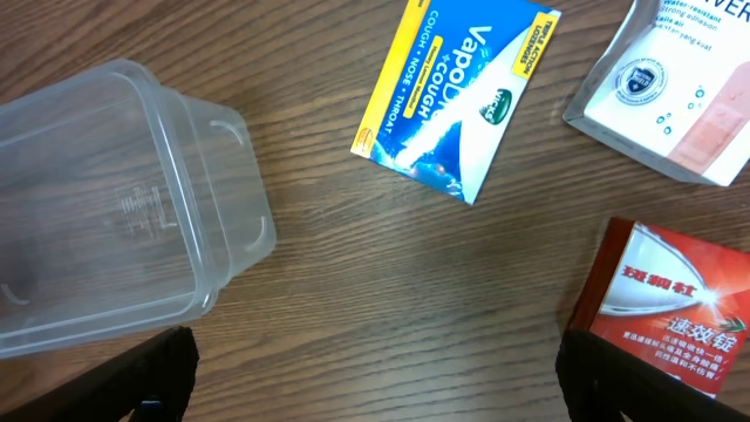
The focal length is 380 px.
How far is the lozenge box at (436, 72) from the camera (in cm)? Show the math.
Real span: about 7.8 cm
Edges: (389, 52), (514, 107)
Span in pixels = sqrt((514 - 389)^2 + (107 - 52)^2) = 137 px
Distance = focal length * real span / span in pixels = 380 * 7.8 / 137 = 21.6 cm
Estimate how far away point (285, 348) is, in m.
0.295
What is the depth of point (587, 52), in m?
0.220
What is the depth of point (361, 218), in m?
0.266
